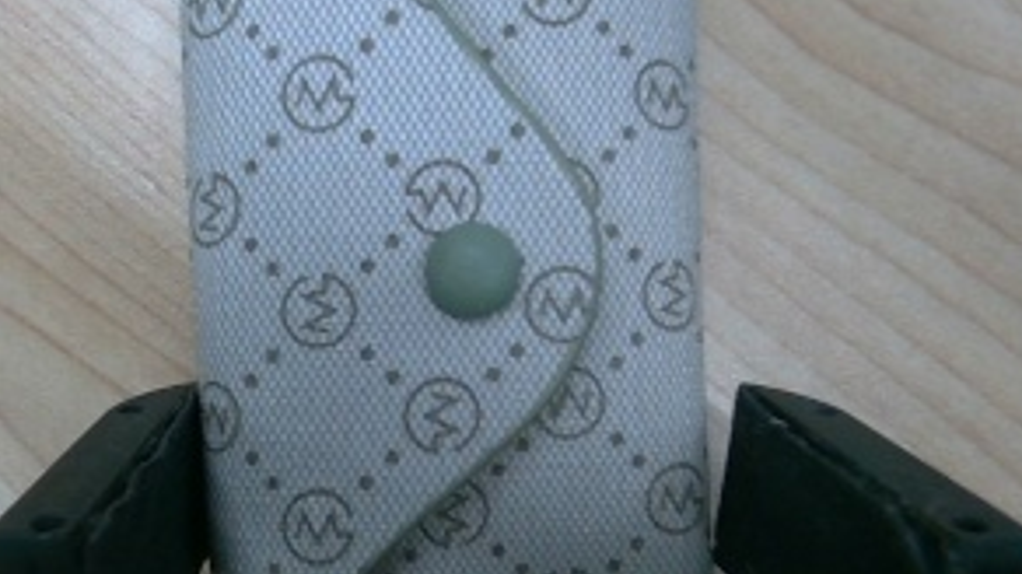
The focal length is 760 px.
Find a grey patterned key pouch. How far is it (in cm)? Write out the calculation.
Pixel: (442, 106)
Opposite edges: (197, 314), (697, 297)
Span in pixels = sqrt((697 - 197)^2 + (314 - 297)^2) = 500 px
Real span: about 5.3 cm
Distance from the camera = focal length * real span / span in pixels = 760 * 5.3 / 500 = 8.1 cm
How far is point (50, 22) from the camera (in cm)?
10.8
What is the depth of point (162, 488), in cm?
7.5
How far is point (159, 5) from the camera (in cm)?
10.8
